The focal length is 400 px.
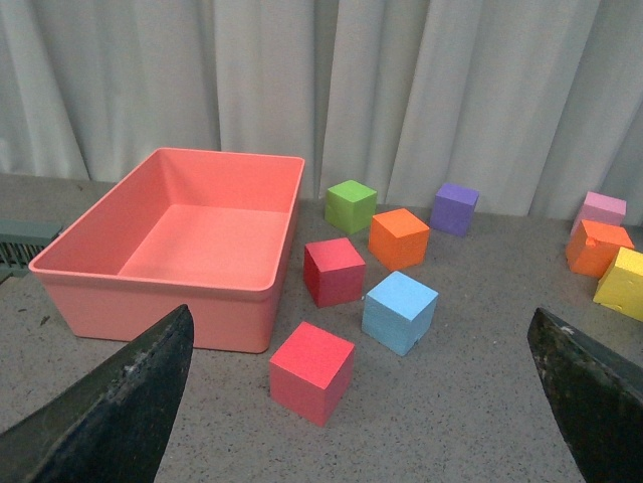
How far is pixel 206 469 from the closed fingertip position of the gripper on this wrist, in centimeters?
30.2

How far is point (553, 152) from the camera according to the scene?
0.687m

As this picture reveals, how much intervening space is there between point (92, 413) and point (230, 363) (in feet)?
1.232

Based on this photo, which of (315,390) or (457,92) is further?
(457,92)

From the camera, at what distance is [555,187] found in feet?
2.337

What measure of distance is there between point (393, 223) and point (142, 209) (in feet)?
1.209

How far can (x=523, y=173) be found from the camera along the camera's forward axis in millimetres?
686

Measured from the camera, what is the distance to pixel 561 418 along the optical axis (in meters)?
0.088

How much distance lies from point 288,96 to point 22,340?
49.1 centimetres

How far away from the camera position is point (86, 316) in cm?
41.3

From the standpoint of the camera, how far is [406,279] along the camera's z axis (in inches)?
18.26

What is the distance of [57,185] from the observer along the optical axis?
0.748m

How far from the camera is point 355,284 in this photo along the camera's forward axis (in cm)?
50.0

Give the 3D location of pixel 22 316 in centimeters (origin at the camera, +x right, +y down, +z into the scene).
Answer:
(-34.8, 8.0, 46.3)

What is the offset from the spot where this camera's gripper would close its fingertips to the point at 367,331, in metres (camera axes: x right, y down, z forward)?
(0.044, 0.079, 0.365)

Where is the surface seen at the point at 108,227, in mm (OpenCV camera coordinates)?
(-269, -25, 503)

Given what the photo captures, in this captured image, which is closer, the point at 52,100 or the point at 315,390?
the point at 315,390

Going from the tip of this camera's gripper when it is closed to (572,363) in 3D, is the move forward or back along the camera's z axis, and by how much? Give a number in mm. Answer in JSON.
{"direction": "back", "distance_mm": 18}

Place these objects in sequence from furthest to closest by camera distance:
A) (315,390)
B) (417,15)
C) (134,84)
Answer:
(134,84) > (417,15) > (315,390)

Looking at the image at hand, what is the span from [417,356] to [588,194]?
461mm

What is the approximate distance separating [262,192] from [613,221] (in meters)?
0.573

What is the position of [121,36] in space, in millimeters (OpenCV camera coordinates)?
(-322, -339, 640)

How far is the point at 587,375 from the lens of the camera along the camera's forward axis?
0.080 m

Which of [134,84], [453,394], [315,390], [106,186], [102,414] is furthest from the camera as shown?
[106,186]

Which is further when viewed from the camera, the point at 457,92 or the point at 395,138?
the point at 395,138

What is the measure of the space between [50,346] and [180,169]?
1.097 ft

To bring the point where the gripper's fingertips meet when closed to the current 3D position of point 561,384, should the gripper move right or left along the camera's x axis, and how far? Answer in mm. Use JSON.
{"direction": "right", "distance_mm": 42}
